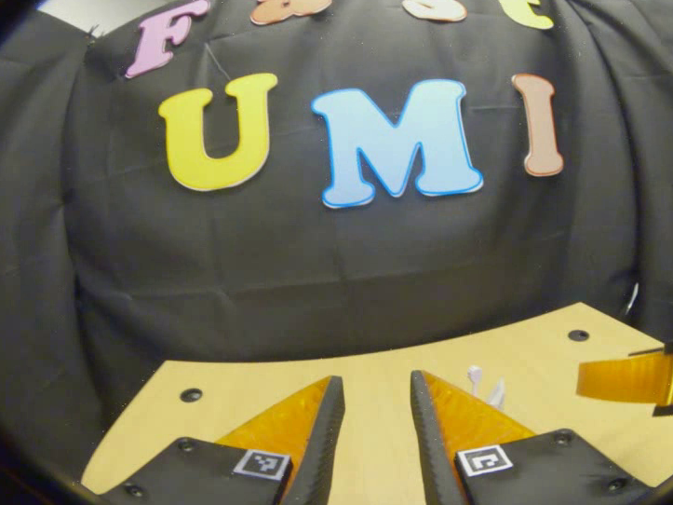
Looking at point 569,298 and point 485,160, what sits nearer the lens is point 485,160.
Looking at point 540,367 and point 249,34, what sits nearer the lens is point 540,367.
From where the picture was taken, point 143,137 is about 654 mm away.
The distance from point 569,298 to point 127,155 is 1473 mm.
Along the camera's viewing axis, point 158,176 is 673 mm out.
